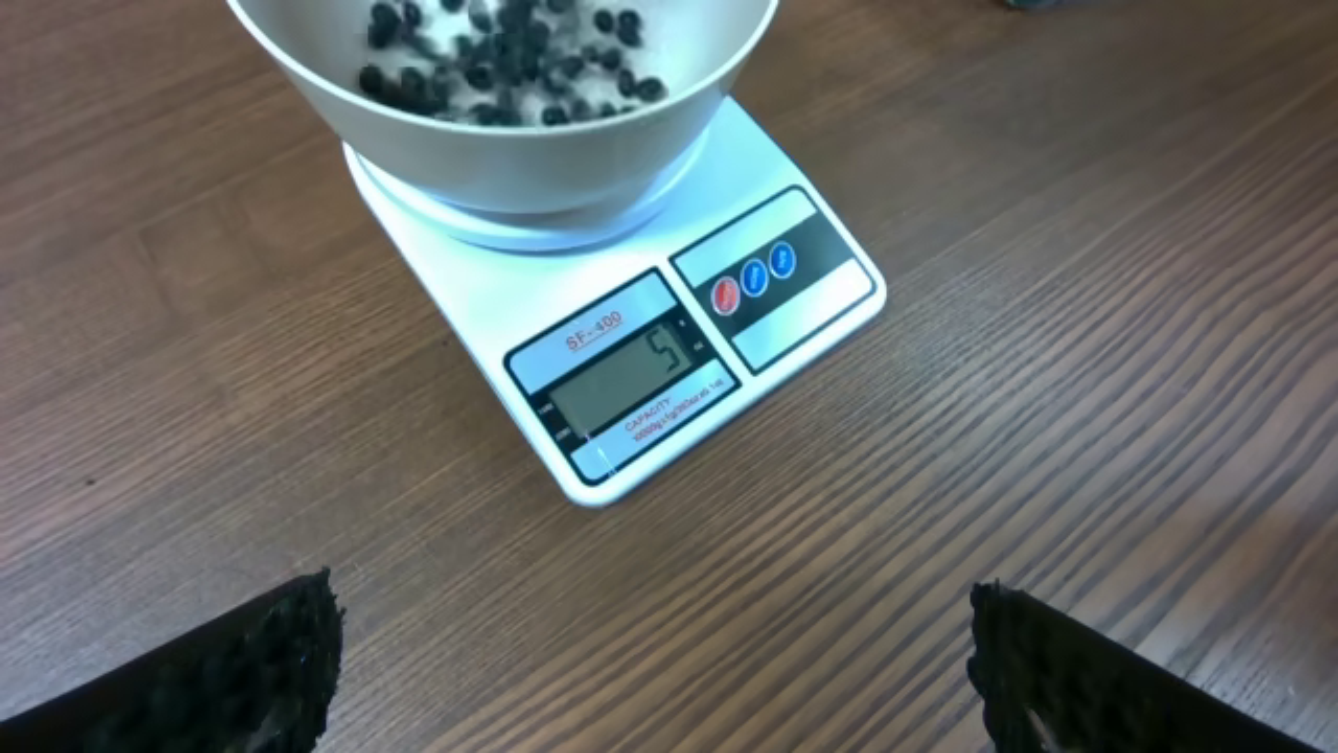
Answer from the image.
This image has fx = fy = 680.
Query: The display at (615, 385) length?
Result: 2 inches
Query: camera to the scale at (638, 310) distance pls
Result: 10 inches
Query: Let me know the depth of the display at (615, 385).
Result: 9 inches
